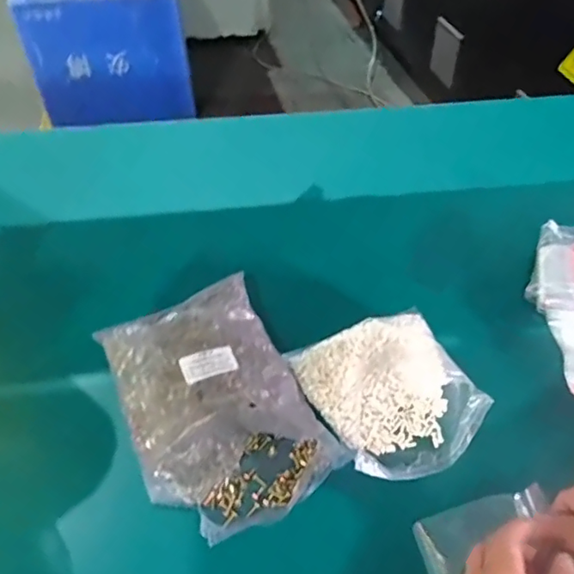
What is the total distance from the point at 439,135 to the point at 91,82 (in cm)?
195.9

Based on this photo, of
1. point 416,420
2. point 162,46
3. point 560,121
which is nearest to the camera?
point 416,420

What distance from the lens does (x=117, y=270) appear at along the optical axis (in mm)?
678

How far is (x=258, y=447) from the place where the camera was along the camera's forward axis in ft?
1.696

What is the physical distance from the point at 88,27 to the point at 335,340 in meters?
2.235

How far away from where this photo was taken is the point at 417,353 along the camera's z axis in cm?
57.7

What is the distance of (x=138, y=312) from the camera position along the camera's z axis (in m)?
0.653

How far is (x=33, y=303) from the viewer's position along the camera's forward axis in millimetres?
659

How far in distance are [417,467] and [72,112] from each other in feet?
8.163

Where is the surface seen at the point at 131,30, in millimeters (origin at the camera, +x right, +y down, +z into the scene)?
(-636, -1053, 2354)

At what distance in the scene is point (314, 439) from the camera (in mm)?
502

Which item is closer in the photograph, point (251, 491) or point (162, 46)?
point (251, 491)

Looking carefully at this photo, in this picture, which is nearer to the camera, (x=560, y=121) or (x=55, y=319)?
(x=55, y=319)

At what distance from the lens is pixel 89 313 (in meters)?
0.649

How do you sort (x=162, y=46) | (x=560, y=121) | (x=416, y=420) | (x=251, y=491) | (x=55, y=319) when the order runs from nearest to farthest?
(x=251, y=491) < (x=416, y=420) < (x=55, y=319) < (x=560, y=121) < (x=162, y=46)

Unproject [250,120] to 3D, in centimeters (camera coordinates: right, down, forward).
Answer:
(-6.2, -28.5, 96.8)

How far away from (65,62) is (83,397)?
2.224 meters

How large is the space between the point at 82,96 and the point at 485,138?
2045mm

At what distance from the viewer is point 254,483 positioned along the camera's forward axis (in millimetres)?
493

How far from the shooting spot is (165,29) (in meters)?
2.399

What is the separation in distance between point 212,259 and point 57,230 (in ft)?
0.696

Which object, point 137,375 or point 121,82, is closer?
point 137,375

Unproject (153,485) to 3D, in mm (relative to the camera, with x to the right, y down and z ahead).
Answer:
(-118, 175, 492)
